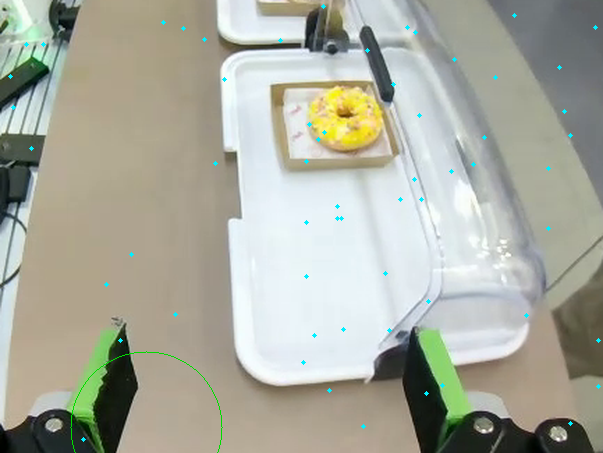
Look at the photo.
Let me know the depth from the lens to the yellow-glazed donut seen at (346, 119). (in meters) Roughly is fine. Roughly 0.6 m.
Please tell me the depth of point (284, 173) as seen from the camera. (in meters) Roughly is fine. Roughly 0.6 m.
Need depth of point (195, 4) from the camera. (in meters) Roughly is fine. Roughly 0.8 m.
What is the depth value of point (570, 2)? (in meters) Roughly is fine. Roughly 2.6 m.
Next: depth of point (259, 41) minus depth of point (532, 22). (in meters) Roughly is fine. Roughly -1.7 m.
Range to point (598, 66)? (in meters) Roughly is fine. Roughly 2.3 m.
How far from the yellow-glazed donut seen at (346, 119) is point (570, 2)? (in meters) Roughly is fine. Roughly 2.9 m.
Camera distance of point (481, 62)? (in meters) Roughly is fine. Roughly 2.2 m.
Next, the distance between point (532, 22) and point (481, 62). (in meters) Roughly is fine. Roughly 0.6 m.
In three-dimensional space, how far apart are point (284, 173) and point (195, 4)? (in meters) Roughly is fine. Roughly 0.4 m.
